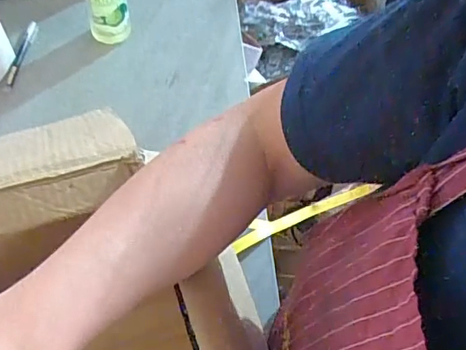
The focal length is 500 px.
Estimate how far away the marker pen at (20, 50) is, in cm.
74.9
